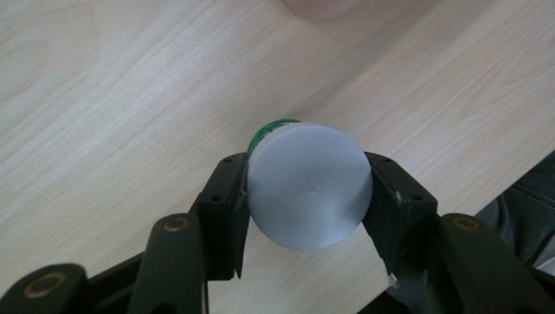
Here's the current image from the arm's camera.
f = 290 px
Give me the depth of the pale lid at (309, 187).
approx. 3.4 in

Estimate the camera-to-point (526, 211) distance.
approx. 12.8 in

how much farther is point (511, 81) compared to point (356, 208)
approx. 4.3 in

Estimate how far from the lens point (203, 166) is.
approx. 6.7 in

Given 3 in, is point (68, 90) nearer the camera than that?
nope

